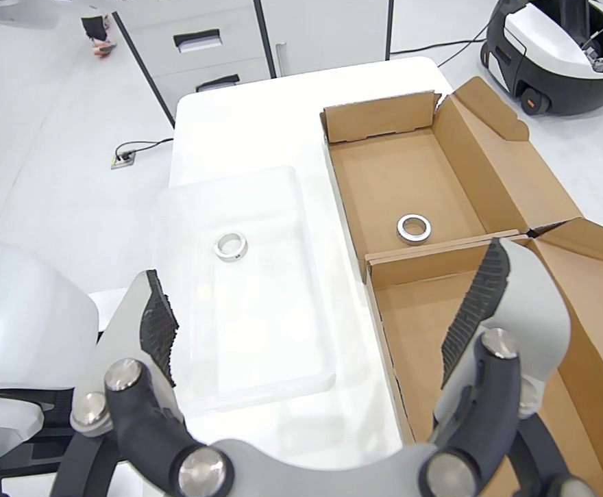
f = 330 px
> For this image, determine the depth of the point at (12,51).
8.4 ft
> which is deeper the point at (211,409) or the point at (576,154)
the point at (576,154)
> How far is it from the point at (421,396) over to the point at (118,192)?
5.4 ft
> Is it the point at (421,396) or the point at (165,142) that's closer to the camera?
the point at (421,396)
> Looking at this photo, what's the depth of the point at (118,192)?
5.3 ft
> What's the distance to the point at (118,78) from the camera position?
7.0 ft
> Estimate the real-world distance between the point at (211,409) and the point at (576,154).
5.9 ft
